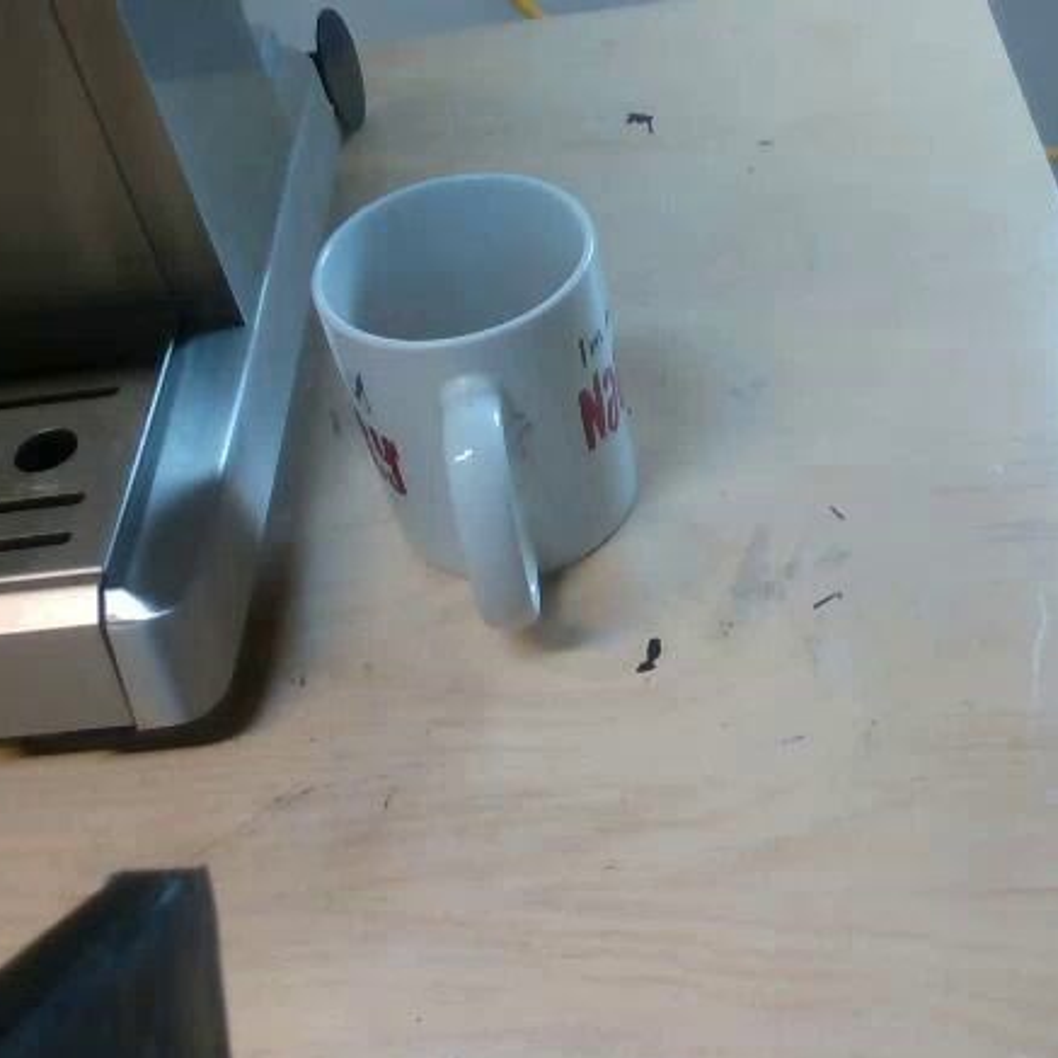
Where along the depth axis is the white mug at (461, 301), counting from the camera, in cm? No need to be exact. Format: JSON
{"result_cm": 47}
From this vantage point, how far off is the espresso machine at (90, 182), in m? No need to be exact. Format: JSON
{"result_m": 0.44}
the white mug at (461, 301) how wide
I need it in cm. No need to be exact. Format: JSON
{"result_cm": 8}
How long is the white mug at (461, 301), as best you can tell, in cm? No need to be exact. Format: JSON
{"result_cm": 12}
